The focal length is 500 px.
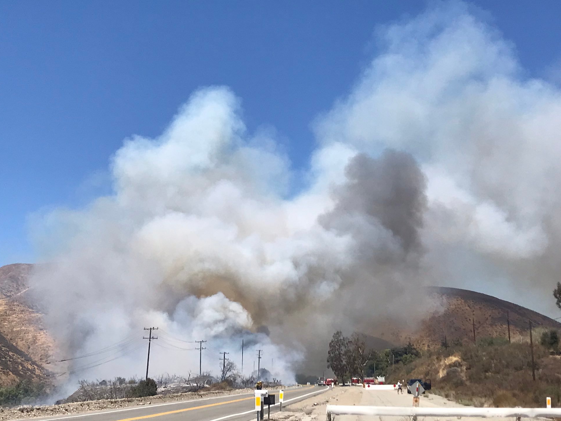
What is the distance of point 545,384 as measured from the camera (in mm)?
43979

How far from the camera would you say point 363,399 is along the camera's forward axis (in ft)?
131

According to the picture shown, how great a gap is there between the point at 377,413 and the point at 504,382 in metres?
39.7

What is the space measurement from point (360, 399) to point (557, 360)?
28909 millimetres

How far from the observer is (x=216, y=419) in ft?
77.0

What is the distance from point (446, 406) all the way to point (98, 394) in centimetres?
4596

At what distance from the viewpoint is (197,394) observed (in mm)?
51124

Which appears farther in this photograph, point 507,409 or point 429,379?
point 429,379

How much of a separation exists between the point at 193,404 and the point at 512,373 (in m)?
37.3

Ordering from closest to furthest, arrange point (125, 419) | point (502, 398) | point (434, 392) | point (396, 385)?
point (125, 419)
point (502, 398)
point (434, 392)
point (396, 385)

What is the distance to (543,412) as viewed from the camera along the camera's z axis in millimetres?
16462

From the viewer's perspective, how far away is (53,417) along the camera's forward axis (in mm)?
23055

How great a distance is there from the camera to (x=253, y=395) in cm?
5043

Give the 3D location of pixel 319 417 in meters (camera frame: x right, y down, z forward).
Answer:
(1.81, 9.70, 23.38)

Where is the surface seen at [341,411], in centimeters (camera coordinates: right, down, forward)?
(200, 656, 1632)

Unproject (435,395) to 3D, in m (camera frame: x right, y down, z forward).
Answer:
(16.45, 19.63, 52.93)

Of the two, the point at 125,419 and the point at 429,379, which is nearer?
the point at 125,419

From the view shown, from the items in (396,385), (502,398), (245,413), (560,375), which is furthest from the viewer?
(396,385)

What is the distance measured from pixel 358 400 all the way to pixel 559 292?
3957cm

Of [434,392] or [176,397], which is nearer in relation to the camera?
[176,397]

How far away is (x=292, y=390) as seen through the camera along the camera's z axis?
6756 centimetres

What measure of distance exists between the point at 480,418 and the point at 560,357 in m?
45.1

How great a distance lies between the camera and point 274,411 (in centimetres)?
2852
